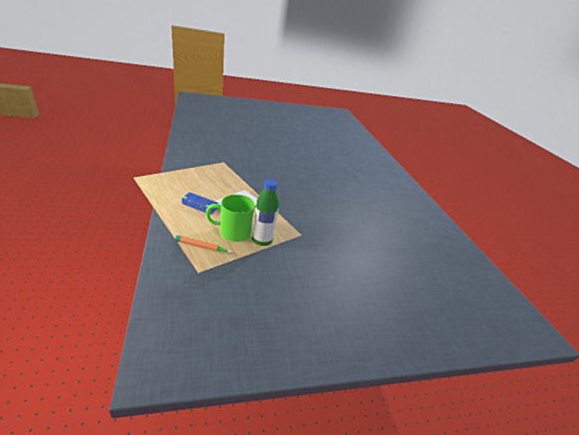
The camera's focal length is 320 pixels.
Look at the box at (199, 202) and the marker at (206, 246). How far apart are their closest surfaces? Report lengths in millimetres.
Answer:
121
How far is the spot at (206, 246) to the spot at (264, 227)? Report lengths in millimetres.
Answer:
145
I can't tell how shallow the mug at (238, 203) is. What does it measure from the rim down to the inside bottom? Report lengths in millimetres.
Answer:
87
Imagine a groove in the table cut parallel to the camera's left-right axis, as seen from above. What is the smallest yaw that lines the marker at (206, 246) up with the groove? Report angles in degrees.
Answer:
11
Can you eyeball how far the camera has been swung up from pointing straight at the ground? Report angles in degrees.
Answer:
55
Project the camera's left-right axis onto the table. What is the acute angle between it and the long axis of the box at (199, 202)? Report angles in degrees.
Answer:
21
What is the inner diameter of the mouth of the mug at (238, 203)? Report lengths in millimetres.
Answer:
80
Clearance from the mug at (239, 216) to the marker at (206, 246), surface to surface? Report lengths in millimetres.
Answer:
40
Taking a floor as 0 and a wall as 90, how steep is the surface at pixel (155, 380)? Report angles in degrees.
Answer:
0
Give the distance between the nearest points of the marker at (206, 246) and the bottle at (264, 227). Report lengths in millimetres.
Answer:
73
